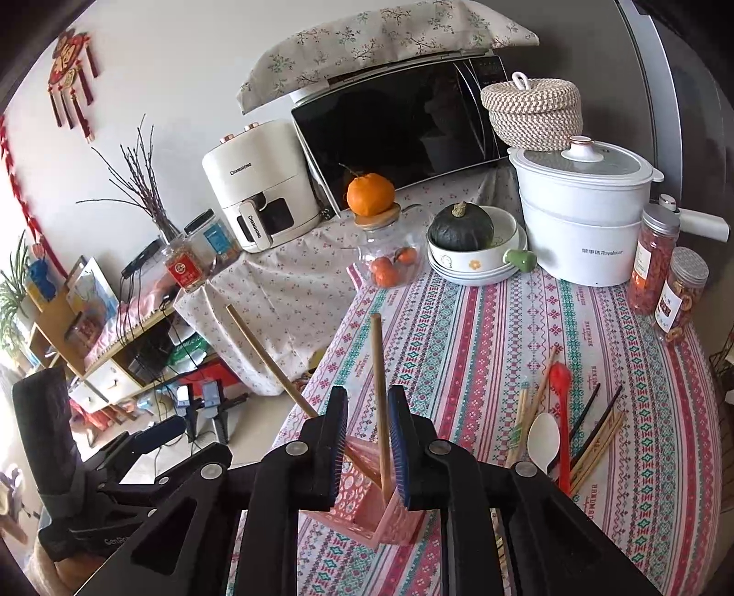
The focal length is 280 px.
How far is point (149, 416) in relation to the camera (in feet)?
3.366

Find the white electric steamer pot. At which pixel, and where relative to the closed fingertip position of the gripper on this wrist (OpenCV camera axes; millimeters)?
(582, 219), offset (261, -163, 128)

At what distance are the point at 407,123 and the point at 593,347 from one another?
491mm

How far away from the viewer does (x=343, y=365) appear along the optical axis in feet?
1.350

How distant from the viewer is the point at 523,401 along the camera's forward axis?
0.860 ft

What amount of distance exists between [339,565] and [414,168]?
0.642m

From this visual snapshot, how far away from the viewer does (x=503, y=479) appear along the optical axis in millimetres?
64

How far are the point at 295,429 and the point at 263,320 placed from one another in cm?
43.5

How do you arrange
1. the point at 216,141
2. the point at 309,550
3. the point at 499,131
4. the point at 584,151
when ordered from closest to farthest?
the point at 309,550, the point at 584,151, the point at 499,131, the point at 216,141

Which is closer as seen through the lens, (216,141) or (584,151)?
(584,151)

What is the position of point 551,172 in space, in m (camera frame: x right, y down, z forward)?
(0.219, -0.180, 0.251)

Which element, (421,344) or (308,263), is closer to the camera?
(421,344)

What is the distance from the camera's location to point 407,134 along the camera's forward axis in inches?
17.93

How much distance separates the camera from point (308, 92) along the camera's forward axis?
373 millimetres

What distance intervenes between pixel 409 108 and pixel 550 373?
504 mm

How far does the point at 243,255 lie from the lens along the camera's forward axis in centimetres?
65.0

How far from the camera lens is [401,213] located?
452 mm

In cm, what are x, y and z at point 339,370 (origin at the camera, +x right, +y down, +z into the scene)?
(-4.3, 6.9, 40.6)
